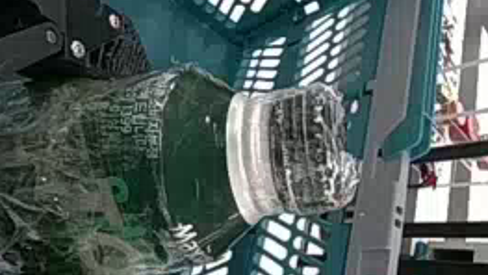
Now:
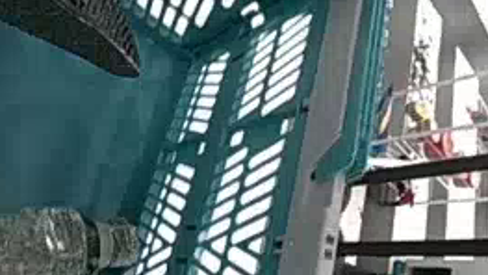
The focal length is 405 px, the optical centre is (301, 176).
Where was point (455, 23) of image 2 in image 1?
[481, 3]
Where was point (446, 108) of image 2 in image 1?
[470, 90]
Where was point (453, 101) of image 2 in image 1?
[478, 82]
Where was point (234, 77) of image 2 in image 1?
[291, 61]
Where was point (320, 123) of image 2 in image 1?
[384, 105]
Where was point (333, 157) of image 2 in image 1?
[399, 136]
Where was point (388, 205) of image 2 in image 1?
[411, 187]
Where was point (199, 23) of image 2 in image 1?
[255, 9]
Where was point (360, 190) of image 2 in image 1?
hidden
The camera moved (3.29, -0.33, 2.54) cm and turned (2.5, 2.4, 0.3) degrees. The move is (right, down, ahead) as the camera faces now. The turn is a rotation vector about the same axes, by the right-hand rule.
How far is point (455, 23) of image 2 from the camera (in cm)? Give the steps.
In image 1: (481, 3)
Lens distortion: small
Corrected for the turn = (481, 3) rotated by (-2.5, -2.4, -0.3) degrees = (457, 25)
Parallax in x = 457 - 455 = 2 px, too small to triangulate
Depth: about 353.9 cm
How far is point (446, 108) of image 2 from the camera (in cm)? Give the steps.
In image 1: (470, 90)
Lens distortion: small
Corrected for the turn = (470, 90) rotated by (-2.5, -2.4, -0.3) degrees = (449, 109)
Parallax in x = 449 - 446 = 3 px, too small to triangulate
Depth: about 318.7 cm
